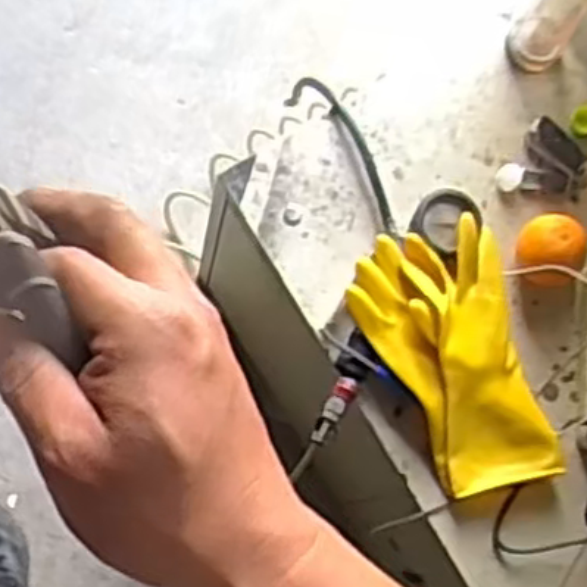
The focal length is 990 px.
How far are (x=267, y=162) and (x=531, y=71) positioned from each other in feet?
0.898

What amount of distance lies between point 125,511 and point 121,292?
0.068 m

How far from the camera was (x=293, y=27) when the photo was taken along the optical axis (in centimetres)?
134.9

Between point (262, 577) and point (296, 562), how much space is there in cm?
1.3

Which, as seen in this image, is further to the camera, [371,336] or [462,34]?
[462,34]

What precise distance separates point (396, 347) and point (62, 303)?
0.643m

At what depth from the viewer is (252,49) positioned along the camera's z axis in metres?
1.348

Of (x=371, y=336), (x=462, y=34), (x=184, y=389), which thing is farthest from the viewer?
(x=462, y=34)

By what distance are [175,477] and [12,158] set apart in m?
1.079

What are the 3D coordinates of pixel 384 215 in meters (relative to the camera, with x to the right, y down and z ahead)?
(0.087, -0.072, 0.988)

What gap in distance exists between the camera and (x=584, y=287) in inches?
37.77

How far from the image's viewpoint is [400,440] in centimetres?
93.0

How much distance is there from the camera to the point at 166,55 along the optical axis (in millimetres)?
1343

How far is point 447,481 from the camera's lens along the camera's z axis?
91.8 centimetres

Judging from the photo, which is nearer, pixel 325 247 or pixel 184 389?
pixel 184 389

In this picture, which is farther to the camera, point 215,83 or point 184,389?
point 215,83

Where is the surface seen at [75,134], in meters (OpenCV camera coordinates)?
(-0.286, -0.204, 1.323)

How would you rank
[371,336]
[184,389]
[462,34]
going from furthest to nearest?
[462,34] → [371,336] → [184,389]

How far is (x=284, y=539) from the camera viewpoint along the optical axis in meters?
0.313

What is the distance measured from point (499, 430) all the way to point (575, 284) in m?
0.160

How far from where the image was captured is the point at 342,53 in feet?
4.357

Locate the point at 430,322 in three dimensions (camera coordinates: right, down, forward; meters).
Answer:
(0.125, 0.029, 0.929)

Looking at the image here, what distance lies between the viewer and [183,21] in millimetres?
1349
